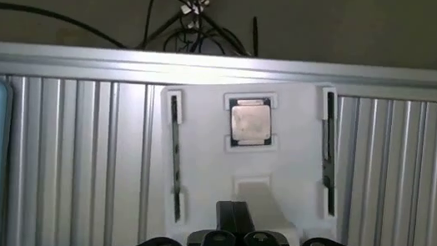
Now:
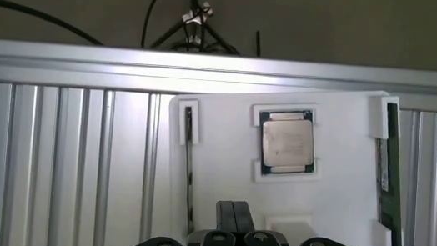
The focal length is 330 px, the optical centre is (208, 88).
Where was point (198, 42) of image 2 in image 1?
[198, 27]
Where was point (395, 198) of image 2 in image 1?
[332, 164]
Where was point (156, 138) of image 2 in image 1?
[151, 118]
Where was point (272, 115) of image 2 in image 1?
[239, 101]
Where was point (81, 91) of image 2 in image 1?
[93, 83]
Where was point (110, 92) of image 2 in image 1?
[115, 84]
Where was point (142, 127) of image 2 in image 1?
[140, 110]
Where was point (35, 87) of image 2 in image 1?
[58, 80]
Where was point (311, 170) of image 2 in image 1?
[269, 143]
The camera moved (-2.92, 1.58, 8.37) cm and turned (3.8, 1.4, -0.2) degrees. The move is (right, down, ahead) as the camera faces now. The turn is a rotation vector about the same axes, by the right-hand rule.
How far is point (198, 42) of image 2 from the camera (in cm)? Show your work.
Same point in image 1: (198, 27)
Lens distortion: small
Corrected for the turn = (198, 27) rotated by (-3.8, -1.4, 0.2) degrees = (190, 49)
Parallax in x = 190 − 198 = -8 px, too small to triangulate
Depth ≈ 98.2 cm
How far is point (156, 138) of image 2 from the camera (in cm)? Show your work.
Same point in image 1: (151, 118)
Lens distortion: small
Corrected for the turn = (151, 118) rotated by (-3.8, -1.4, 0.2) degrees = (142, 140)
Parallax in x = 142 − 156 = -14 px
Pixels from centre = 142 − 208 = -66 px
Depth = (focal length × move right − pixels from centre × move ahead) ÷ parallax = (330 × (-2.92) − (-66) × 8.37) ÷ (-14) = (-963.6 − (-552.42)) ÷ (-14) = -411.18 ÷ (-14) = 29.4 cm
